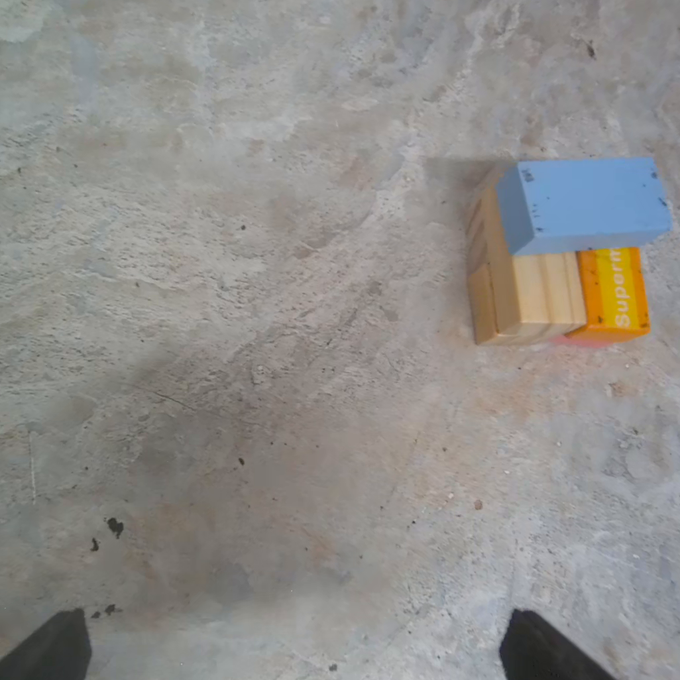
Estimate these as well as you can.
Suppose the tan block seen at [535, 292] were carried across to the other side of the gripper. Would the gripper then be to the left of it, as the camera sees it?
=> no
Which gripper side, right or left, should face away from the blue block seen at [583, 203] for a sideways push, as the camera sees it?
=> left
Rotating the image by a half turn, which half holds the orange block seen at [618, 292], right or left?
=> left
